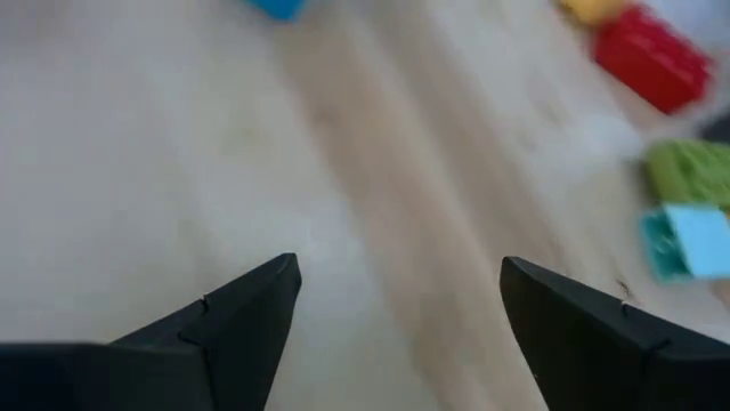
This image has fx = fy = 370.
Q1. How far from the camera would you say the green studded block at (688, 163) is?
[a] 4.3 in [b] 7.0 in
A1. [b] 7.0 in

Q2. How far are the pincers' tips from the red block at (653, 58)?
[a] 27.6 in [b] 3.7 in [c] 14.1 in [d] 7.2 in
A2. [d] 7.2 in

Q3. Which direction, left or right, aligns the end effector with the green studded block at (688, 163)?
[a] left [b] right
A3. [b] right

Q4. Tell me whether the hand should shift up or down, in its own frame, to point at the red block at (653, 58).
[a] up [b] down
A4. [a] up

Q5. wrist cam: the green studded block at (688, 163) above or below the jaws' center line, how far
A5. up 0.5 in

